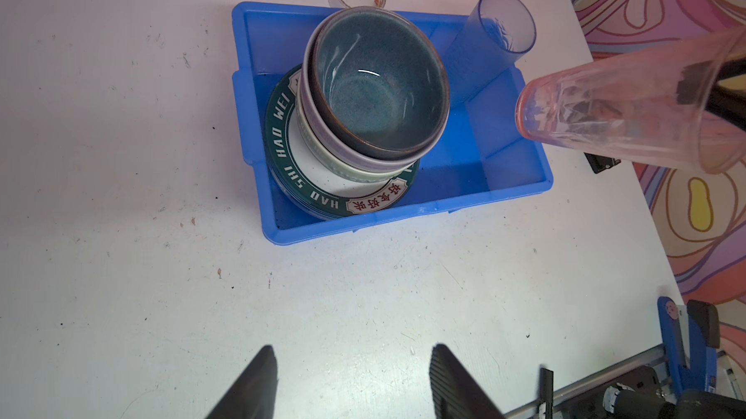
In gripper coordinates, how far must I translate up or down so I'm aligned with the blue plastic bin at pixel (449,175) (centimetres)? down by 6.9
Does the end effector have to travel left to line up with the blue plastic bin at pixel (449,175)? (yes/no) no
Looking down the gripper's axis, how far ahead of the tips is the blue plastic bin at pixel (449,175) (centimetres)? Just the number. 33.9
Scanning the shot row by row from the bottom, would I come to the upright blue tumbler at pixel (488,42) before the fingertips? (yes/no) no
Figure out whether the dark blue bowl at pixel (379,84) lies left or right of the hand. right
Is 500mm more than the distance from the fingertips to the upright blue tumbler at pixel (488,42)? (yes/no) yes
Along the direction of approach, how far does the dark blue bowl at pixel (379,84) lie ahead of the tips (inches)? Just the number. 11.4
